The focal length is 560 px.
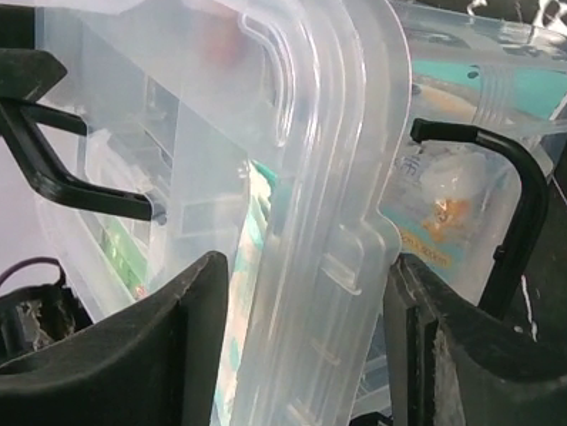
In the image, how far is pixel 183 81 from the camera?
17.7 cm

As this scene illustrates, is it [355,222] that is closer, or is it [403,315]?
[403,315]

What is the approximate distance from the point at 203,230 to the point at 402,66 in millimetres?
88

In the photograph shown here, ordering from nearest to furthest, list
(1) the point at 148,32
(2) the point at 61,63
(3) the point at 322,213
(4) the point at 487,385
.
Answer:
(4) the point at 487,385 → (3) the point at 322,213 → (1) the point at 148,32 → (2) the point at 61,63

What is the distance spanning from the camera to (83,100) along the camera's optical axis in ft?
0.802

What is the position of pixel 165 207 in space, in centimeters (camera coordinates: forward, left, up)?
(19.2, 3.9, 0.2)

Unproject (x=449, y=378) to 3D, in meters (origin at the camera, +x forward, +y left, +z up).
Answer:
(0.069, -0.021, -0.021)

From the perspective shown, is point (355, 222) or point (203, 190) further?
point (203, 190)

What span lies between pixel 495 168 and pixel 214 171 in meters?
0.098

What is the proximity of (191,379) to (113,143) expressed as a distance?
143 millimetres

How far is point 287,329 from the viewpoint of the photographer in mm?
148

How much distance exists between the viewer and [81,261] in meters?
0.279

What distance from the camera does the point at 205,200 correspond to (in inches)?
6.98

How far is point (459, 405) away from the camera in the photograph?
2.47 inches

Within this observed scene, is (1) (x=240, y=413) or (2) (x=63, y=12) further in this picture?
(2) (x=63, y=12)

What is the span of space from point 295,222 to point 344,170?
0.058 ft

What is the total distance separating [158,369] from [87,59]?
0.612 ft

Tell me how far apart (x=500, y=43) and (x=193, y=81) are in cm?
10.2

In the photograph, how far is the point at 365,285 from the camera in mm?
133

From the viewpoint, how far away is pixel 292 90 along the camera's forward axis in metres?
0.122

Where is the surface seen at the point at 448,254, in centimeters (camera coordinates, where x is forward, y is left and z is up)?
(20.3, -6.1, -1.5)

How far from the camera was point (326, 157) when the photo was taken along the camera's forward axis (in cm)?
12.5

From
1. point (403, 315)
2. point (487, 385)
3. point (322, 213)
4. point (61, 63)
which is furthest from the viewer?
point (61, 63)
